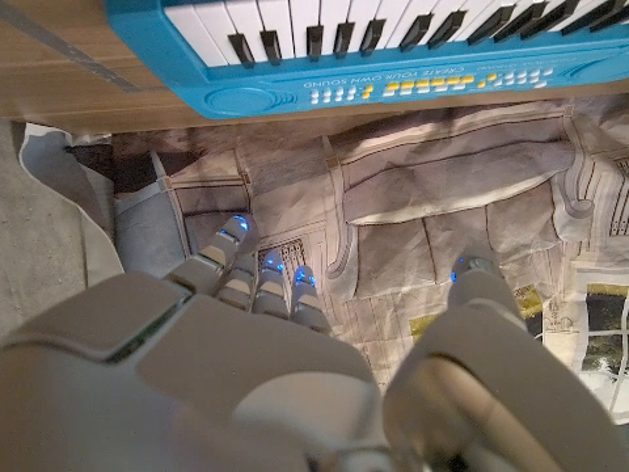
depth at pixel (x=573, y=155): 28 in
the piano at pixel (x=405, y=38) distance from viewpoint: 8 in
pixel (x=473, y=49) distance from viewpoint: 8 in
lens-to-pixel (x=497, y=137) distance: 27 in
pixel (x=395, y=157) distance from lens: 27 in
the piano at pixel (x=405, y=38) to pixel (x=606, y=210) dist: 32 in
